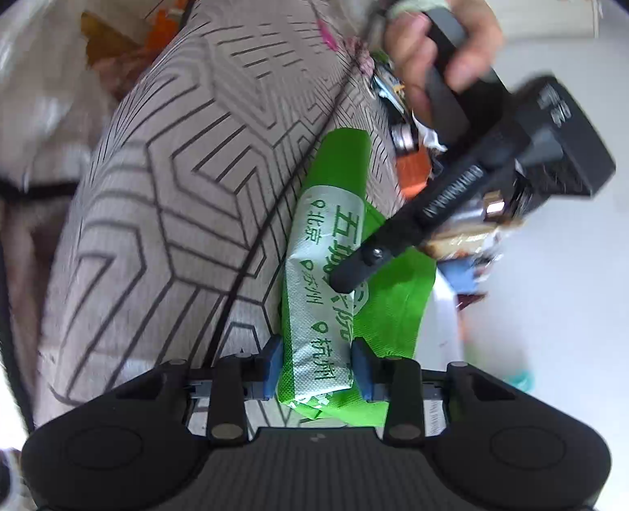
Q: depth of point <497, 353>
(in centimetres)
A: 55.7 centimetres.
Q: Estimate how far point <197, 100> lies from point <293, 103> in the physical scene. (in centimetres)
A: 12.7 centimetres.
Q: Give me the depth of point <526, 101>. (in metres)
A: 0.111 metres.
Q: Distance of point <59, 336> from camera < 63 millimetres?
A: Nope.
